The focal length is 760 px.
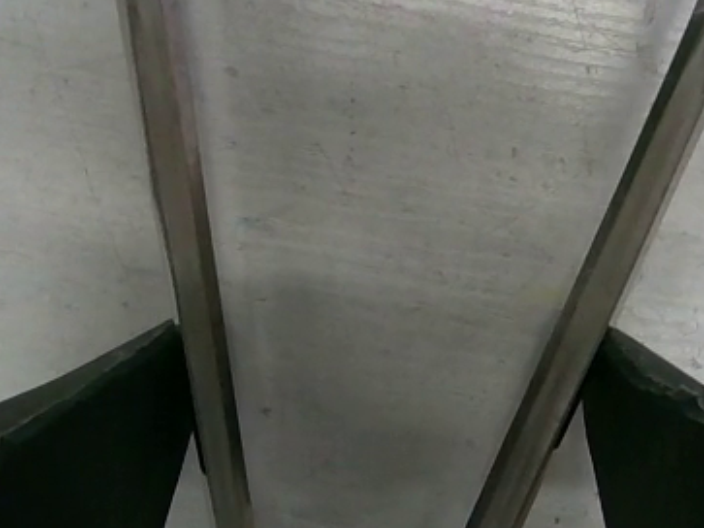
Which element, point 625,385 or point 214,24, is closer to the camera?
point 625,385

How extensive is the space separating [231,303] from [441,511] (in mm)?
61

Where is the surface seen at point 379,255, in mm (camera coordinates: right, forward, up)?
(5, 147, 2)

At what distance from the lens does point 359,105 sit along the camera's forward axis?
0.14 metres

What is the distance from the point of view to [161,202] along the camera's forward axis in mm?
149

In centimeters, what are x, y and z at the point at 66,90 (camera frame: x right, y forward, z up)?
(-5.3, 14.6, 3.2)

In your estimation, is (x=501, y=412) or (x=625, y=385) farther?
(x=501, y=412)

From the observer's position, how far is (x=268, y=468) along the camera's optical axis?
160 millimetres

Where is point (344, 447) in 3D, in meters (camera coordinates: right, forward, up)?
(-0.001, 0.158, -0.038)

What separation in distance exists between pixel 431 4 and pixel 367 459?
9.0 cm

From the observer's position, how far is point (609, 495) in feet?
0.41

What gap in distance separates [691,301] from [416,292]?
0.177 ft

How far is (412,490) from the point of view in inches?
6.24

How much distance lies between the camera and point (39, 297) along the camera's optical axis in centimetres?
15.6

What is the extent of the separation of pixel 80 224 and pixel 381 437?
7.3cm

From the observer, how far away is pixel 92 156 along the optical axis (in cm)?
14.8

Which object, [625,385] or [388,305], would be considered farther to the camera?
[388,305]

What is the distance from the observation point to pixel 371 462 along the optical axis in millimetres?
158

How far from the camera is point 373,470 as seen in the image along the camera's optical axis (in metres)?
0.16

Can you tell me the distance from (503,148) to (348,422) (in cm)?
6.3

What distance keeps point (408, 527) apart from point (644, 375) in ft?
0.23
